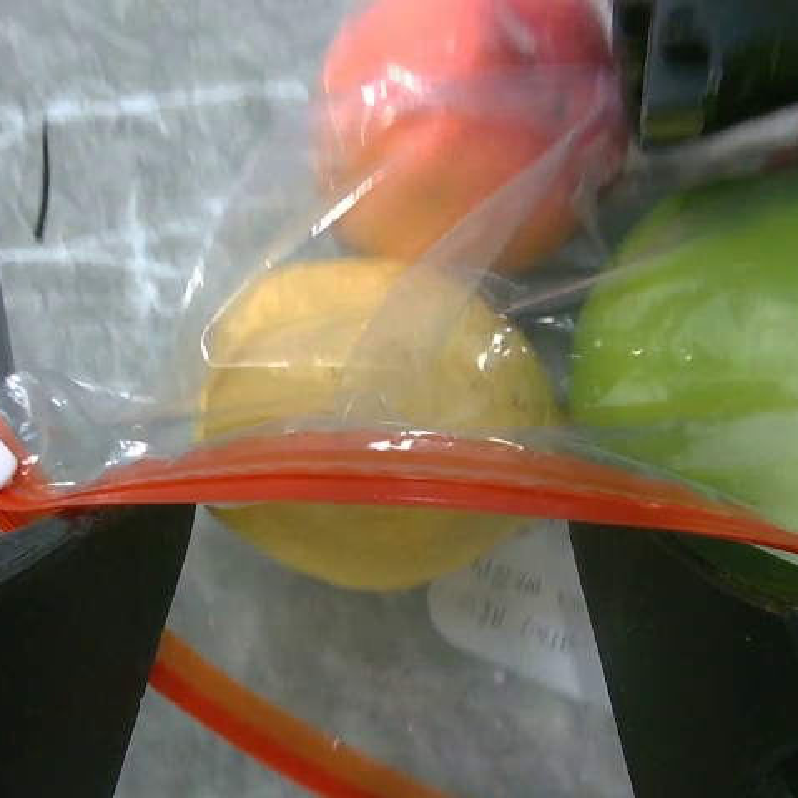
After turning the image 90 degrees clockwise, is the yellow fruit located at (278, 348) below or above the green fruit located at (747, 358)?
Above.
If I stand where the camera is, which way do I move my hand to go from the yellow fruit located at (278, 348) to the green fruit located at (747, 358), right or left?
Right.
